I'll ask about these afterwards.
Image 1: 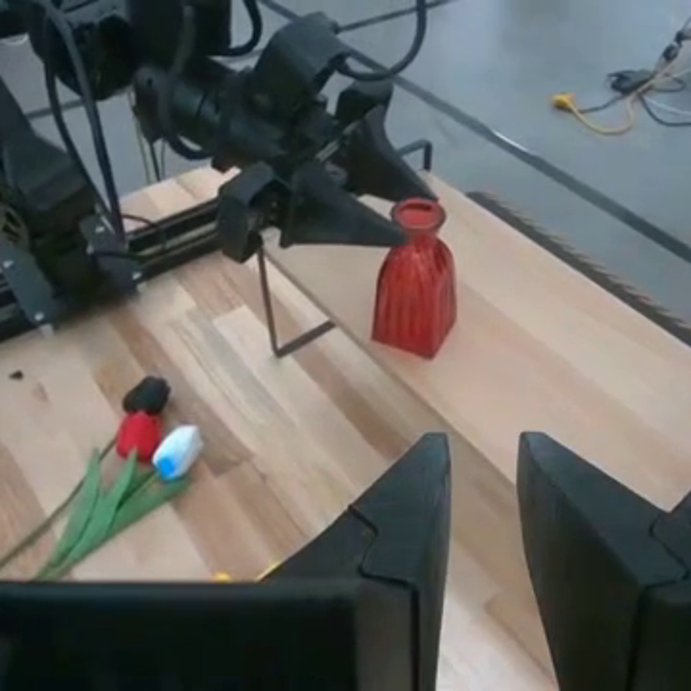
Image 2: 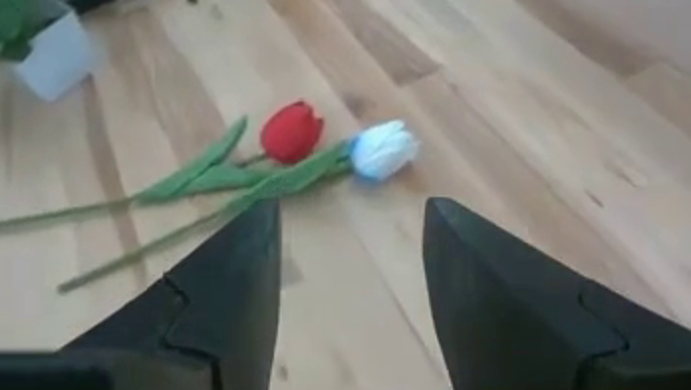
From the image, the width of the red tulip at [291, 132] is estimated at 0.047 m.
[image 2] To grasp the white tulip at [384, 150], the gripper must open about 0.046 m.
